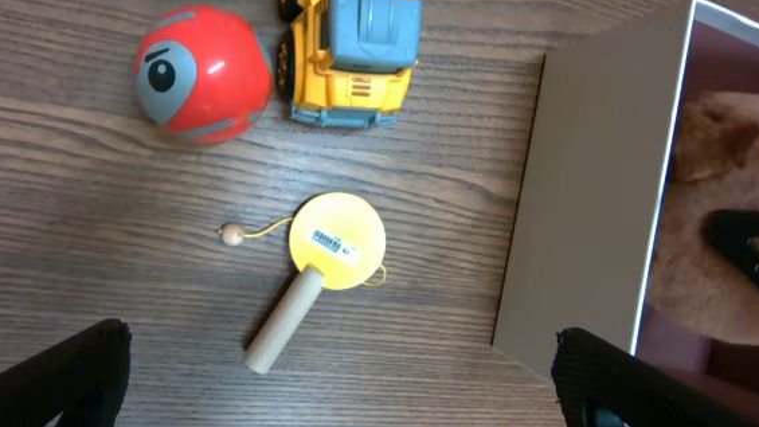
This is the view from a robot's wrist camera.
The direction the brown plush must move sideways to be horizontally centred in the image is left.
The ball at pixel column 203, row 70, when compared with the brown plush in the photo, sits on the left.
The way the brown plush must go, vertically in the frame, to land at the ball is up.
